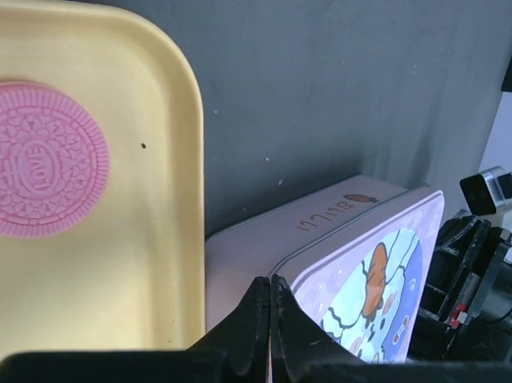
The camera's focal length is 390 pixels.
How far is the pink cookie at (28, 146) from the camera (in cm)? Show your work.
Real span ≈ 4.3 cm
Endpoints: (28, 82), (28, 237)
Span in the image = 237 − 82 = 155 px
Depth = focal length × real span ÷ span in the image = 390 × 4.3 ÷ 155 = 10.8 cm
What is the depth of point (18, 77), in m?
0.102
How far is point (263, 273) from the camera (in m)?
0.164
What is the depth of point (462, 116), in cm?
44.2
